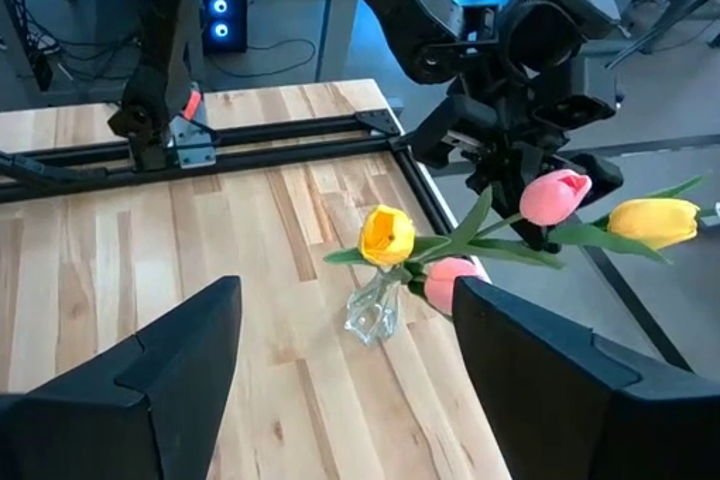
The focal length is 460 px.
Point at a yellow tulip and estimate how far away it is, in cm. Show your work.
Location: (388, 230)
Opposite edges: (380, 264), (395, 210)
Span in the image = √((395 − 380)² + (264 − 210)²) = 56 px
Physical span ≈ 3.3 cm
Distance from the camera = focal length × physical span / span in the image = 460 × 3.3 / 56 = 27.1 cm
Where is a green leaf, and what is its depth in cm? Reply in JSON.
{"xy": [576, 233], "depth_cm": 31.8}
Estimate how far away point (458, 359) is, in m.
0.541
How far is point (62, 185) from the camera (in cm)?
61.1
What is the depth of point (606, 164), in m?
0.391
